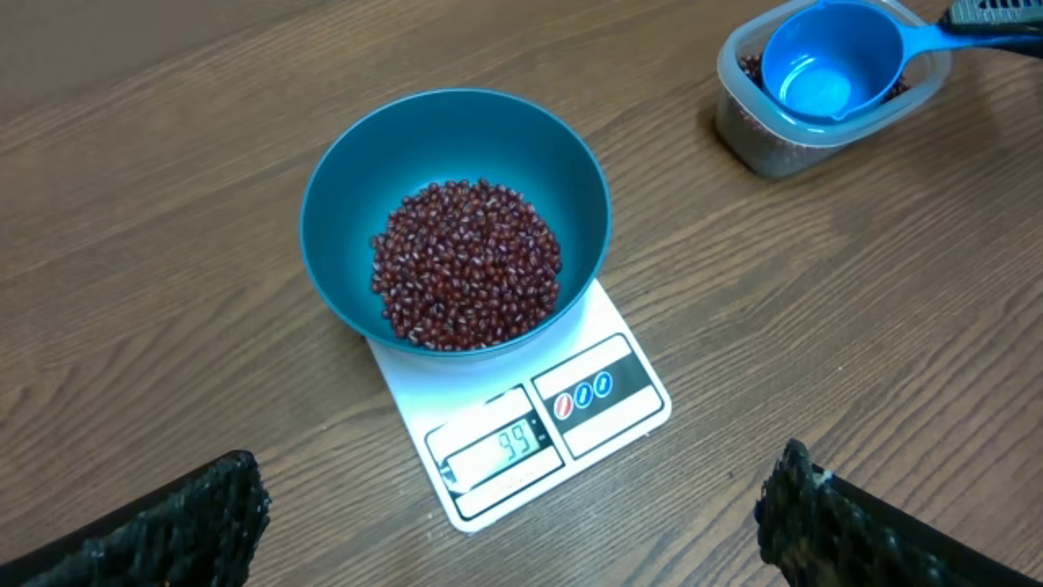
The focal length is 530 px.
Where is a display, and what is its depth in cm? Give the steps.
Pixel: (509, 445)
Edge pixels: (455, 475), (534, 432)
Size in the image = sqrt((534 - 455)^2 + (475 - 432)^2) = 90 px
True size: about 5.3 cm
Depth = focal length * true size / size in the image = 530 * 5.3 / 90 = 31.2 cm
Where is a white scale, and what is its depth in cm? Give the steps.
Pixel: (519, 414)
Edge pixels: (414, 441), (635, 337)
Size in the image = sqrt((635 - 414)^2 + (441 - 337)^2) = 244 px
True size: about 15.4 cm
Depth = focal length * true size / size in the image = 530 * 15.4 / 244 = 33.5 cm
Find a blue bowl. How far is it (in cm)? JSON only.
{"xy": [458, 132], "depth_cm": 34.4}
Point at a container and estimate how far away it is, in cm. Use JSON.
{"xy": [779, 144], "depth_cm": 37.4}
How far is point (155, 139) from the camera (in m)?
0.435
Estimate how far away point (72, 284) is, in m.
0.380
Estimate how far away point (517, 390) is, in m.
0.331
